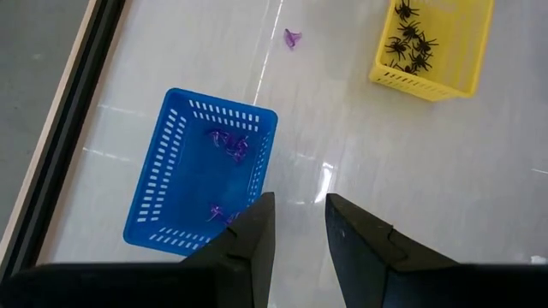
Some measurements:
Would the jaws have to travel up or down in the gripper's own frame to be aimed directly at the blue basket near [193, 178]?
Down.
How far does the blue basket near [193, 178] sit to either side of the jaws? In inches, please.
Left by 4.1 inches.
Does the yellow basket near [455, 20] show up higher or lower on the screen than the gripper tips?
Higher.
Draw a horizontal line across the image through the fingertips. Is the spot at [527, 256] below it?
Yes.
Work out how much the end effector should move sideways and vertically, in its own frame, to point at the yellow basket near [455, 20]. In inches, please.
Right by 8.7 inches and up by 4.0 inches.
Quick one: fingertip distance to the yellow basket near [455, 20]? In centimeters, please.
38.4 centimeters.
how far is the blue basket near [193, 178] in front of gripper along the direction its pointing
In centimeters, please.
19.0 centimeters.
